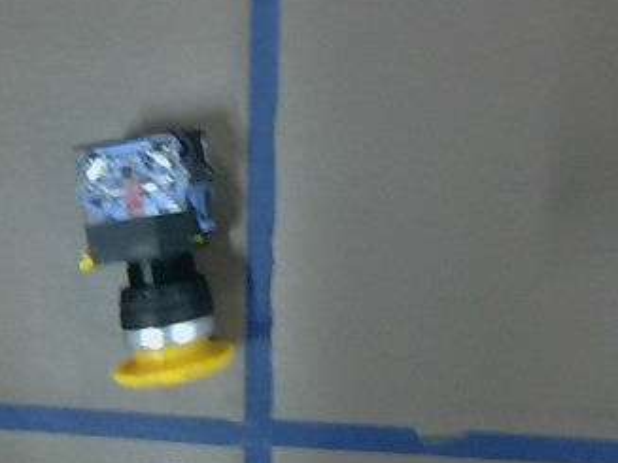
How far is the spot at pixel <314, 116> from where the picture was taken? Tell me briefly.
Relative to the camera, the spot at pixel <314, 116> sits at a depth of 11.2 inches.
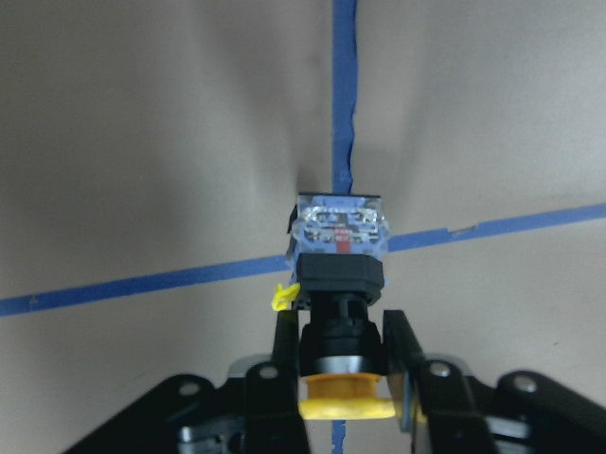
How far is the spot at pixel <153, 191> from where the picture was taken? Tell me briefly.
Relative to the camera, the spot at pixel <153, 191> sits at a depth of 7.0 inches.
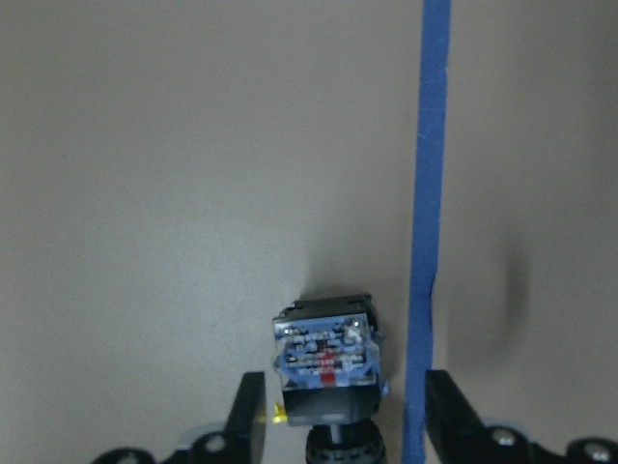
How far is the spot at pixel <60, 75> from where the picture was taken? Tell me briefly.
Relative to the camera, the spot at pixel <60, 75> sits at a depth of 7.2 inches.
